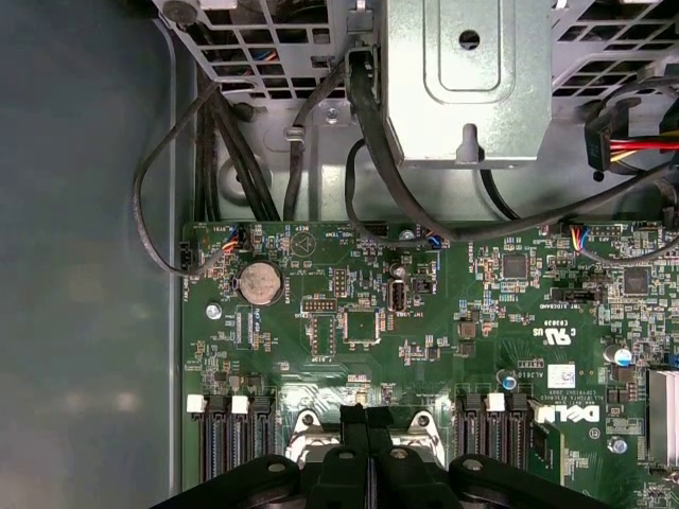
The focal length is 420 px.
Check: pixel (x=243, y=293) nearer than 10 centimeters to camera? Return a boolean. False
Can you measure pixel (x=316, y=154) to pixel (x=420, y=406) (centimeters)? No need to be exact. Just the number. 14
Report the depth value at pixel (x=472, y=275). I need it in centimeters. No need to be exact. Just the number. 20
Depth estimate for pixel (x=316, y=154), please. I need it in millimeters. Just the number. 221
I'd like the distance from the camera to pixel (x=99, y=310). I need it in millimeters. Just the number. 144
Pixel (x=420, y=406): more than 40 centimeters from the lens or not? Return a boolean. False
